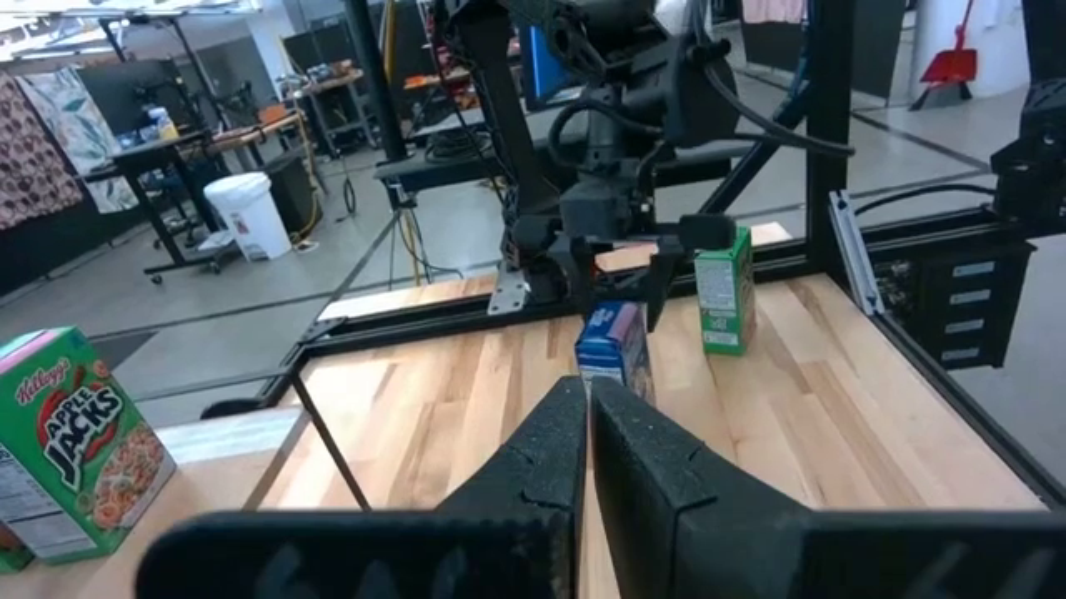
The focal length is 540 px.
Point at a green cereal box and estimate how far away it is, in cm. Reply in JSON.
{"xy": [87, 465], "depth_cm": 31.1}
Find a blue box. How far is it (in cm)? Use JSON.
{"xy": [612, 341], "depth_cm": 44.4}
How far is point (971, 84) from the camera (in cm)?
380.7
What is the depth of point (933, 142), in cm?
336.6
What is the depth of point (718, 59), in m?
0.39
